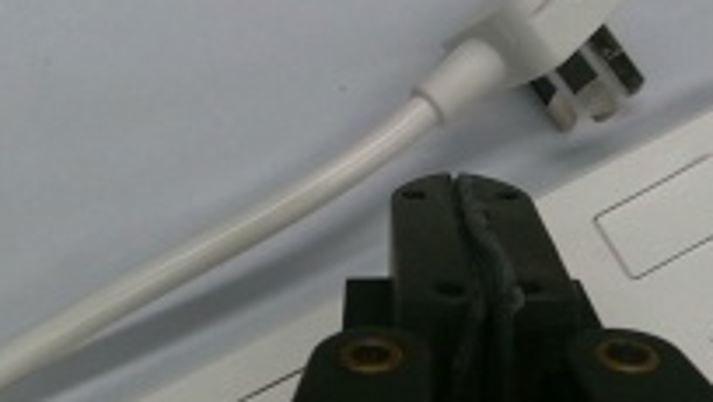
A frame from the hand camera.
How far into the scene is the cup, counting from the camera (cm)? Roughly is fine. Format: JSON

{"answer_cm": null}

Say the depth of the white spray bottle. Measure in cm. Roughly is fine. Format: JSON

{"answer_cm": null}

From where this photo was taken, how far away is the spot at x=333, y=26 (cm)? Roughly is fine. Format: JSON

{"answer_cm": 18}

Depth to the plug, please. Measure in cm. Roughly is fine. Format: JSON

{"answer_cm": 15}

